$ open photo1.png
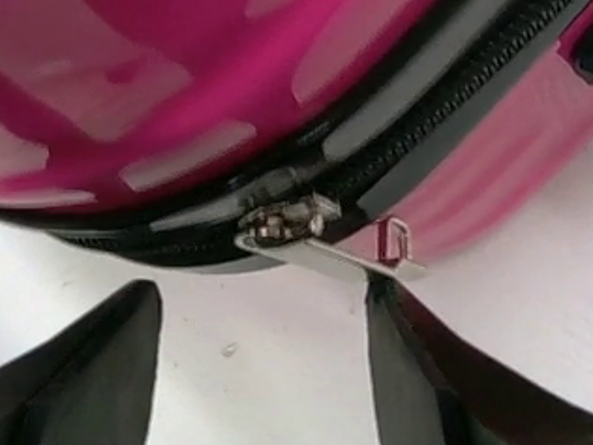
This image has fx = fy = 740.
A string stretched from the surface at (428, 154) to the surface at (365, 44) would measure 2.6 centimeters.
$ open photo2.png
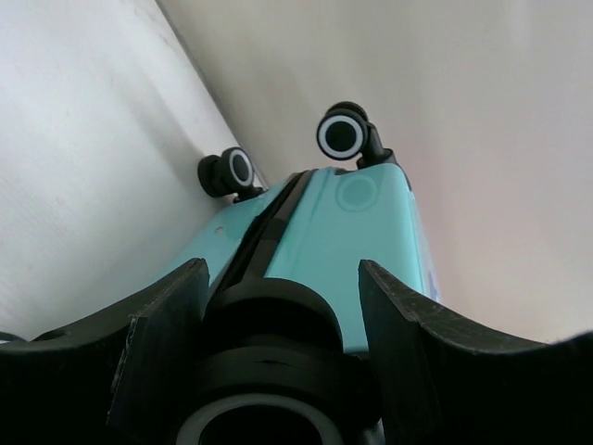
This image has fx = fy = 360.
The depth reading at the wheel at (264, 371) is 9.3 centimeters.
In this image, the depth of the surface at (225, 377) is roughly 9.3 centimeters.
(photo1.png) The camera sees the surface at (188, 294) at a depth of 27.1 centimeters.
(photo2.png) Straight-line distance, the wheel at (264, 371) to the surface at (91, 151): 28.9 centimeters.
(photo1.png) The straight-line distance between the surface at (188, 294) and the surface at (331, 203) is 15.9 centimeters.
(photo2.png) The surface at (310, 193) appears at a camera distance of 32.7 centimeters.
